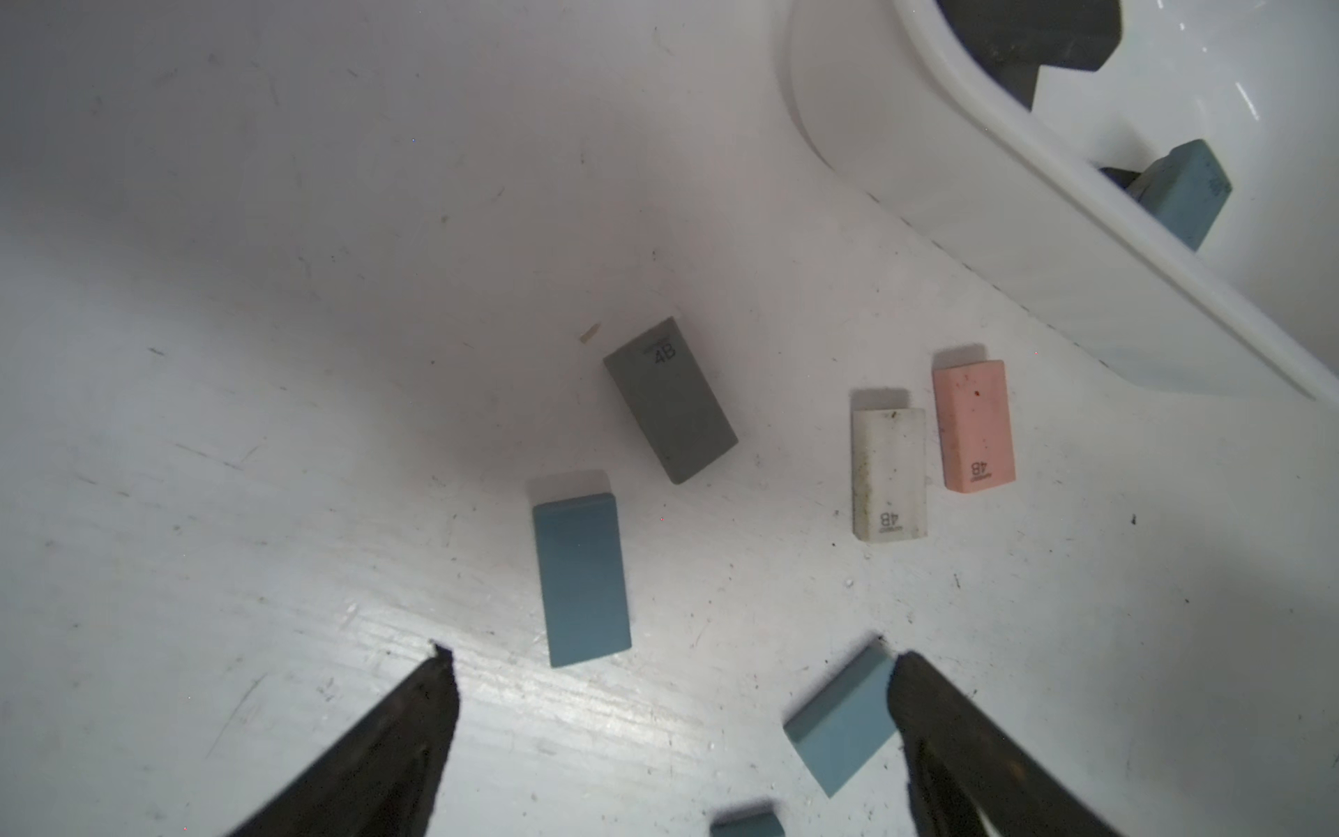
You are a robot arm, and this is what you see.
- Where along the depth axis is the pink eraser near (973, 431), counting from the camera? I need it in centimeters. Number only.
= 17.4
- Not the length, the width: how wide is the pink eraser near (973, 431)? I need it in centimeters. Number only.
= 2.7
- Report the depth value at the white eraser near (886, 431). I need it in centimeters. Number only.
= 16.5
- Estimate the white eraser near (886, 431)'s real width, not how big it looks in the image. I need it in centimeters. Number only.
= 2.6
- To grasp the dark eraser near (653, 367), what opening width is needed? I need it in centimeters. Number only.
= 2.5
